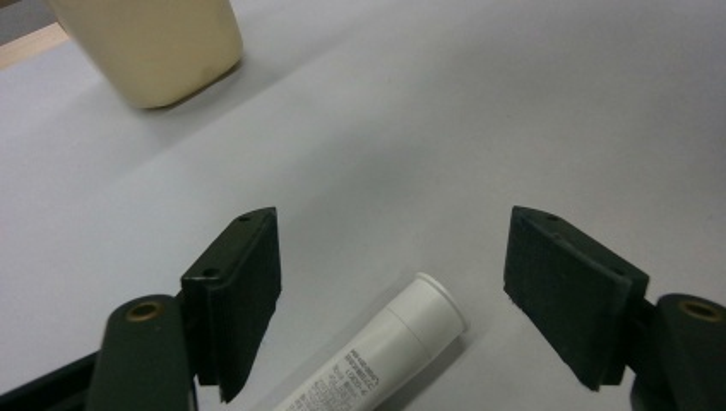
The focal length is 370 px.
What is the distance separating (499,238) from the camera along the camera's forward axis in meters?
0.163

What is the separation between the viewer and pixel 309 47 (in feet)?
0.859

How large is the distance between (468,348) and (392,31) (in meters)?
0.218

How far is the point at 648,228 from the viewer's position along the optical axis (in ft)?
0.526

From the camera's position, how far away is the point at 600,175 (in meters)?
0.178

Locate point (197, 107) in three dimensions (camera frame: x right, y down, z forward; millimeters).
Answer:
(-104, -62, 234)

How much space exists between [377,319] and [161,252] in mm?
111

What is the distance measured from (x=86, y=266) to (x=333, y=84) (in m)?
0.164

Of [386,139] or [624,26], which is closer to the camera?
[386,139]

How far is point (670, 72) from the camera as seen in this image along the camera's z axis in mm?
216

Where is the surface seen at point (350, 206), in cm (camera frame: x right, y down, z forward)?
(-0.6, 0.0, 18.0)

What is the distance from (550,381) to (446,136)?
12.4cm

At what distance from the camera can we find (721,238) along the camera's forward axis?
0.508 ft

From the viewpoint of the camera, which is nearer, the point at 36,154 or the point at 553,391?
the point at 553,391

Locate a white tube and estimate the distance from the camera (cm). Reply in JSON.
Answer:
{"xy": [377, 355], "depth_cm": 11.9}

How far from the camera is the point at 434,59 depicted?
24.1 centimetres

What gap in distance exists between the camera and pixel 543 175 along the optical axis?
0.181 metres
